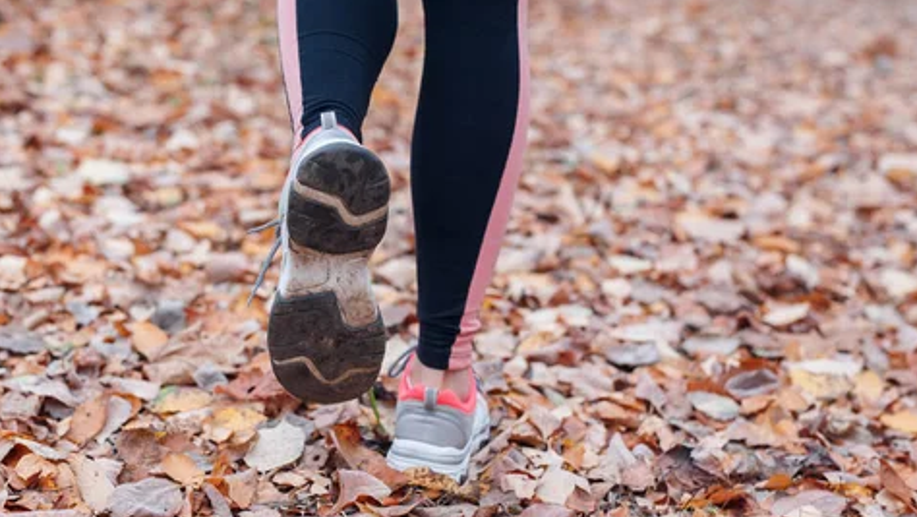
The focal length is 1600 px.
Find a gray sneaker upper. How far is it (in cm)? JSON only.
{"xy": [434, 425], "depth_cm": 147.2}
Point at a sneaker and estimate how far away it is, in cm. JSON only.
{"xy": [327, 268], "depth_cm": 130.3}
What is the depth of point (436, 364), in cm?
148.1
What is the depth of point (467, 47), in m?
1.346
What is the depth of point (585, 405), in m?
1.687
